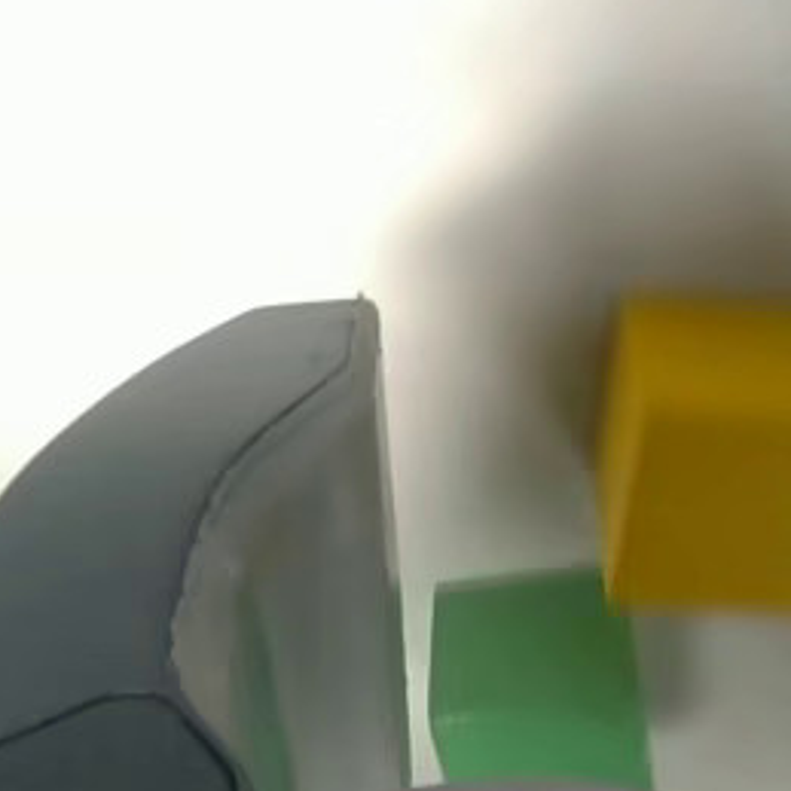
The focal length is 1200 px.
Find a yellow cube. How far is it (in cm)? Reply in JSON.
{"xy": [752, 413], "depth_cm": 18.2}
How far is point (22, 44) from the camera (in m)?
0.199
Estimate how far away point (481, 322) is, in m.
0.221
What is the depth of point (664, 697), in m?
0.269
